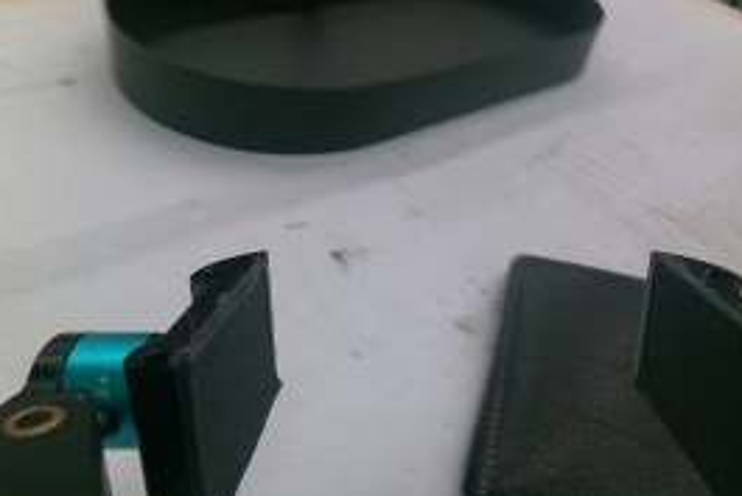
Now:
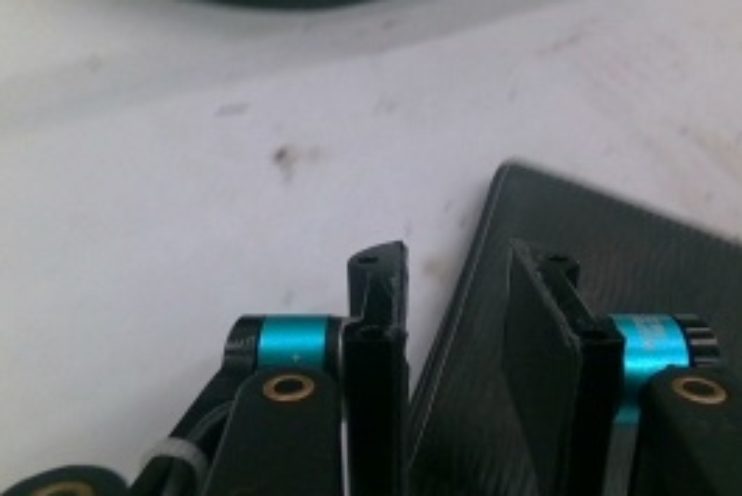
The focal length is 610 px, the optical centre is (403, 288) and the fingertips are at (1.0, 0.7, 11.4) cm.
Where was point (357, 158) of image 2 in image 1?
[395, 251]
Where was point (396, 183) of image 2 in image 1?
[428, 267]
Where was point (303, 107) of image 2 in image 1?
[350, 220]
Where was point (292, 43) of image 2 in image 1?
[334, 175]
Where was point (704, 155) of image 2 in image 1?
[673, 227]
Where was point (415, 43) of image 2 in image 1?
[428, 166]
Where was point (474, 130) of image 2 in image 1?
[483, 224]
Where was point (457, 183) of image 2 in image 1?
[477, 262]
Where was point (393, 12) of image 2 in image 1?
[408, 146]
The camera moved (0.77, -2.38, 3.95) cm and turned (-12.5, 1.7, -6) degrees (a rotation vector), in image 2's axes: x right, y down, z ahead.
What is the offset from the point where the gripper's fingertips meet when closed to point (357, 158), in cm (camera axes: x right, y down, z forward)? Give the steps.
In image 1: (395, 251)
Lens distortion: small
With the camera's turn undone = (395, 251) rotated by (12.5, -1.7, 6) degrees = (387, 112)
Shift in y = 112 - 158 = -46 px
Pixels from centre = 112 - 288 = -176 px
Depth = (focal length * move down - pixels from centre * move ahead) / shift = (610 * (-2.38) - (-176) * 3.95) / (-46) = (-1451.8 - (-695.2)) / (-46) = -756.6 / (-46) = 16.4 cm
Right of the camera = (x - centre x) * depth / focal length = (357 - 403) * 16.4 / 610 = -1.2 cm
Down from the camera = (y - centre y) * depth / focal length = (158 - 288) * 16.4 / 610 = -3.5 cm
From the fingertips = (right, down, depth) - fingertips = (-1.2, -3.5, 16.4) - (1.0, 0.7, 11.4) = (-2.2, -4.2, 5.0) cm
Between the fingers? no
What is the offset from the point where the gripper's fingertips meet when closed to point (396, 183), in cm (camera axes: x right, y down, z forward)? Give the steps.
In image 1: (428, 267)
Lens distortion: small
With the camera's turn undone = (428, 267) rotated by (12.5, -1.7, 6) degrees = (420, 133)
Shift in y = 133 - 183 = -50 px
Pixels from centre = 133 - 288 = -155 px
Depth = (focal length * move down - pixels from centre * move ahead) / shift = (610 * (-2.38) - (-155) * 3.95) / (-50) = (-1451.8 - (-612.25)) / (-50) = -839.55 / (-50) = 16.8 cm
Right of the camera = (x - centre x) * depth / focal length = (396 - 403) * 16.8 / 610 = -0.2 cm
Down from the camera = (y - centre y) * depth / focal length = (183 - 288) * 16.8 / 610 = -2.9 cm
From the fingertips = (right, down, depth) - fingertips = (-0.2, -2.9, 16.8) - (1.0, 0.7, 11.4) = (-1.2, -3.6, 5.4) cm
Between the fingers? no
